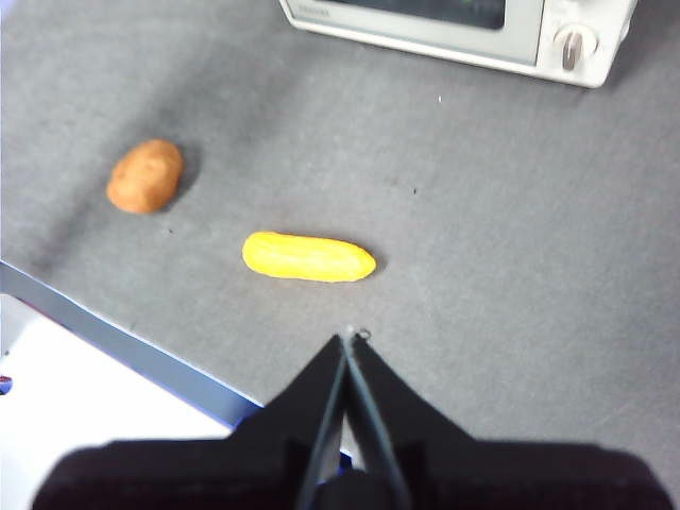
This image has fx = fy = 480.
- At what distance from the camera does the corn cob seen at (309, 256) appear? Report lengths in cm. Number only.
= 45.3
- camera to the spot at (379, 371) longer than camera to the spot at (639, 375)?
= No
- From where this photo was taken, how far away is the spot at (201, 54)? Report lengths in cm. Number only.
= 64.2
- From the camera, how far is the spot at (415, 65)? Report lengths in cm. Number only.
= 55.2
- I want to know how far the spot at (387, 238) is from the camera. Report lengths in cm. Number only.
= 48.3
